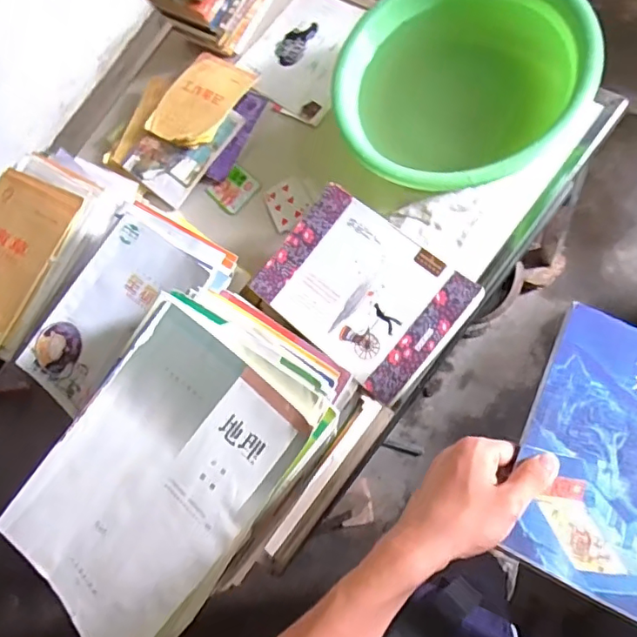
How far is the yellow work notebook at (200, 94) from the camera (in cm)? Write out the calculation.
Opposite edges: (230, 62), (166, 140)
True span ~ 17.4 cm
Apparent span = sqrt((230 - 166)**2 + (140 - 62)**2) = 101 px
Focal length ~ 540 px
Depth = focal length * true span / apparent span = 540 * 17.4 / 101 = 93.0 cm
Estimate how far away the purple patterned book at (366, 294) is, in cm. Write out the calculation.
Opposite edges: (290, 230), (440, 352)
True span ~ 22.9 cm
Apparent span = sqrt((440 - 290)**2 + (352 - 230)**2) = 193 px
Depth = focal length * true span / apparent span = 540 * 22.9 / 193 = 64.1 cm
